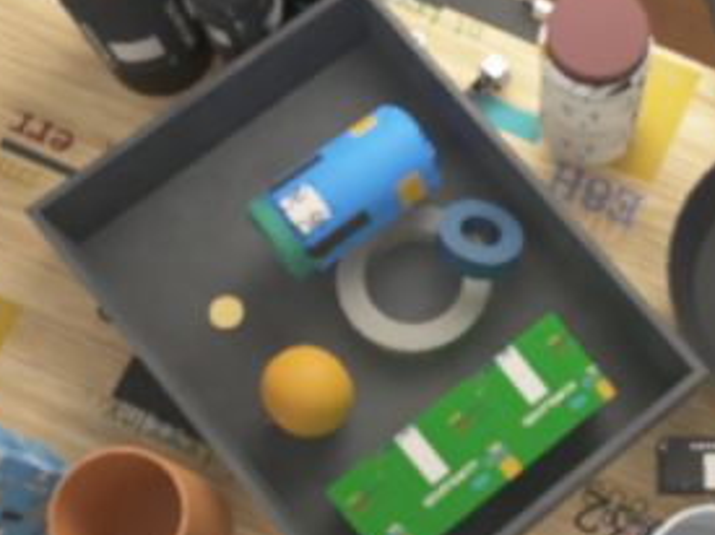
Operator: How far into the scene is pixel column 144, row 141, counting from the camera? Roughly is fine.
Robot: ~882 mm
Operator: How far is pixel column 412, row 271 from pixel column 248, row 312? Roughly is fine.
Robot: ~129 mm
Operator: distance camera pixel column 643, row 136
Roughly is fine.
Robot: ~903 mm
